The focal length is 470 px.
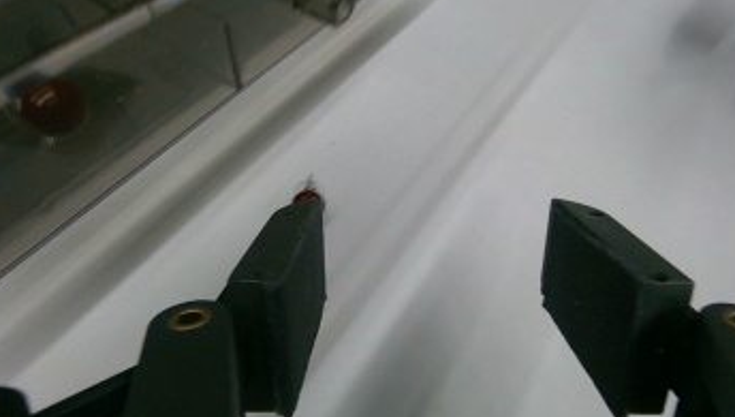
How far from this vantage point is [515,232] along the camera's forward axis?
0.17m

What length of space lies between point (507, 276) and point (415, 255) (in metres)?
0.03

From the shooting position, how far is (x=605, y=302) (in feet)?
0.25

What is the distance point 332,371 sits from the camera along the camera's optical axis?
14.4 centimetres

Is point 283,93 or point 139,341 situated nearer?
point 139,341

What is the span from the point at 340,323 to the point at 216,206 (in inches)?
2.54

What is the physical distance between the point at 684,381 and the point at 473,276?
94 mm

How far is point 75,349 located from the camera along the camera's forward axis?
0.15 m

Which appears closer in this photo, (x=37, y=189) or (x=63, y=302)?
(x=37, y=189)

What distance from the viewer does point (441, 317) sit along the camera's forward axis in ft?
0.50

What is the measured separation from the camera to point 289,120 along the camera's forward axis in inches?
7.77

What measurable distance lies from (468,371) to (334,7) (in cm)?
11.1

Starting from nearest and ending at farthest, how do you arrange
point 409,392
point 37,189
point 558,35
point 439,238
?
point 37,189 < point 409,392 < point 439,238 < point 558,35

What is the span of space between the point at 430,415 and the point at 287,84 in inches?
5.81

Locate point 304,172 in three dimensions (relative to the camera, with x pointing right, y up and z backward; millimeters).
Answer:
(-24, 14, -183)

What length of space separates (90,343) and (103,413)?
9.9cm

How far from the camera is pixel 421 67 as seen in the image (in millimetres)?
216

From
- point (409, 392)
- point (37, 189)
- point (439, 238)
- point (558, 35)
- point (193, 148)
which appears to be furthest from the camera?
point (558, 35)

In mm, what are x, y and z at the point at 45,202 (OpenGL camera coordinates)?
(-54, 1, -81)

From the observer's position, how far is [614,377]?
74 mm

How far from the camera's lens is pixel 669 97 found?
0.21m

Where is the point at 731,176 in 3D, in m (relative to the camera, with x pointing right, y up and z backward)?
(0.153, 0.013, -0.184)

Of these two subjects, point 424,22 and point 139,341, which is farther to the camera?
point 424,22
